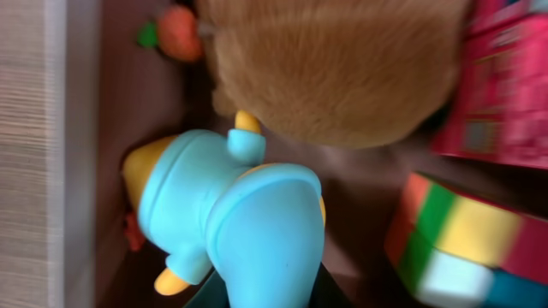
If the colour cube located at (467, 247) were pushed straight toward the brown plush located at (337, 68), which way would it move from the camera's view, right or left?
Left
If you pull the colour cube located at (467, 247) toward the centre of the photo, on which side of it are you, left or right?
Left
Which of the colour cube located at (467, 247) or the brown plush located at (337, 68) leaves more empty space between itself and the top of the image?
The colour cube
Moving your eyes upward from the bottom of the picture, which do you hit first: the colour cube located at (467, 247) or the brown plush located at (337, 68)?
The colour cube
